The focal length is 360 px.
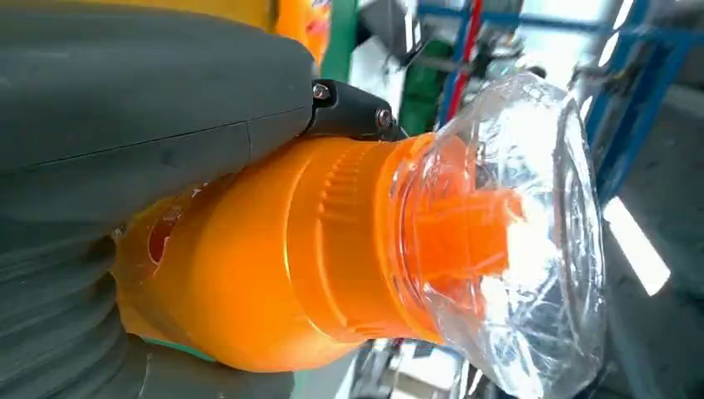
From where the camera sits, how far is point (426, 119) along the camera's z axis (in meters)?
1.83

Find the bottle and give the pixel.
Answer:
(274,266)

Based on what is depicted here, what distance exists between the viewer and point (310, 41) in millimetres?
458
